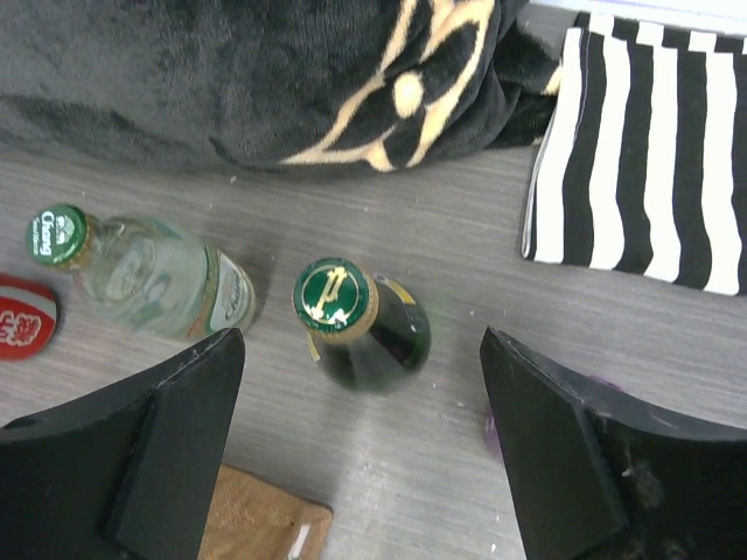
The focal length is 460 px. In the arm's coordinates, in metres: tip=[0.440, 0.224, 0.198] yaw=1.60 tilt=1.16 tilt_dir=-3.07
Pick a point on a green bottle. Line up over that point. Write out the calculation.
Green bottle: pixel (385, 347)
Spot straight below the gripper: (362, 343)
Gap right in the picture ~ 0.005 m
Gap up in the picture ~ 0.005 m
Picture right, in the arm's axes = (cos(yaw), sin(yaw)) = (cos(1.60), sin(1.60)) = (-0.029, 1.000)
Picture up, in the arm's axes = (-sin(yaw), cos(yaw)) = (-1.000, -0.029)
Move = gap right * picture right + gap up * picture up = 0.005 * (-0.029, 1.000) + 0.005 * (-1.000, -0.029) = (-0.005, 0.005) m
Target = tip + move = (0.440, 0.224) + (-0.005, 0.005) = (0.435, 0.229) m
Distance to move = sqrt((-0.005)**2 + 0.005**2) = 0.007 m
Already lined up (within 0.02 m)? 0.007 < 0.02, so yes
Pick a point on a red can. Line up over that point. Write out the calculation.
Red can: pixel (27, 302)
Spot straight below the gripper: (362, 343)
Gap right in the picture ~ -0.259 m
Gap up in the picture ~ 0.055 m
Picture right, in the arm's axes = (cos(yaw), sin(yaw)) = (cos(1.60), sin(1.60)) = (-0.029, 1.000)
Picture up, in the arm's axes = (-sin(yaw), cos(yaw)) = (-1.000, -0.029)
Move = gap right * picture right + gap up * picture up = -0.259 * (-0.029, 1.000) + 0.055 * (-1.000, -0.029) = (-0.047, -0.261) m
Target = tip + move = (0.440, 0.224) + (-0.047, -0.261) = (0.393, -0.037) m
Distance to move = sqrt((-0.047)**2 + (-0.261)**2) = 0.265 m
Already lined up (within 0.02 m)? 0.265 >= 0.02, so no
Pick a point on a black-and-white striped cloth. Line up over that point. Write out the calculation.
Black-and-white striped cloth: pixel (639, 187)
Spot straight below the gripper: (362, 343)
Gap right in the picture ~ 0.180 m
Gap up in the picture ~ 0.134 m
Picture right, in the arm's axes = (cos(yaw), sin(yaw)) = (cos(1.60), sin(1.60)) = (-0.029, 1.000)
Picture up, in the arm's axes = (-sin(yaw), cos(yaw)) = (-1.000, -0.029)
Move = gap right * picture right + gap up * picture up = 0.180 * (-0.029, 1.000) + 0.134 * (-1.000, -0.029) = (-0.139, 0.176) m
Target = tip + move = (0.440, 0.224) + (-0.139, 0.176) = (0.301, 0.400) m
Distance to move = sqrt((-0.139)**2 + 0.176**2) = 0.224 m
Already lined up (within 0.02 m)? 0.224 >= 0.02, so no
